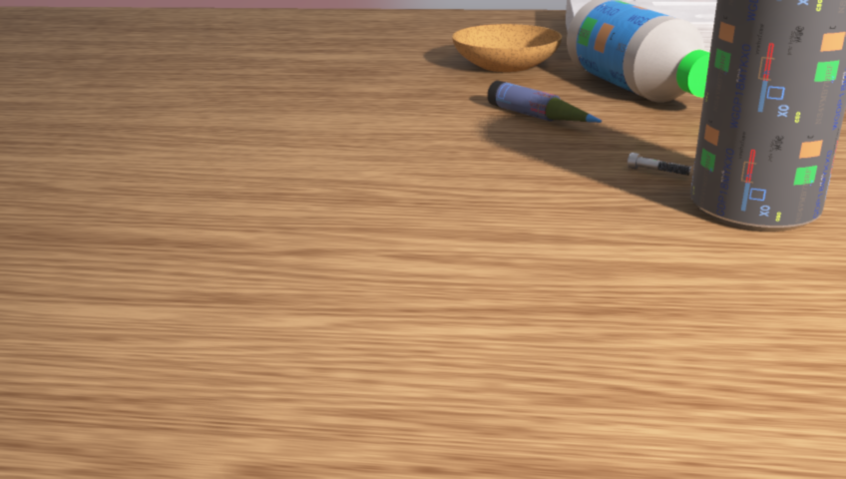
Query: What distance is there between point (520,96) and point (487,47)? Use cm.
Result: 10.1
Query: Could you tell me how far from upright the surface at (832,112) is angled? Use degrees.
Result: 0
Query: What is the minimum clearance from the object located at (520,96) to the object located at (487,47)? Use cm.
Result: 6.2
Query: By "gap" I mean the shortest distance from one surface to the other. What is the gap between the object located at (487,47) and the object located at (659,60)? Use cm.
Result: 1.1
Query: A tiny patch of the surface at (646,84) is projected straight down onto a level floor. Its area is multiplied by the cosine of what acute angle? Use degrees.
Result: 66
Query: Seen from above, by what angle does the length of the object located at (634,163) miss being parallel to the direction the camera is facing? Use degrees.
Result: 58
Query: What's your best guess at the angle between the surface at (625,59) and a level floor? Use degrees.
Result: 86
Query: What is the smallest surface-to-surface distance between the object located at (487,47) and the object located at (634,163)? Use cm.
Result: 19.9
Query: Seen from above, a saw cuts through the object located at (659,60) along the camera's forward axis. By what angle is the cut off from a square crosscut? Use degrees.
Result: 69
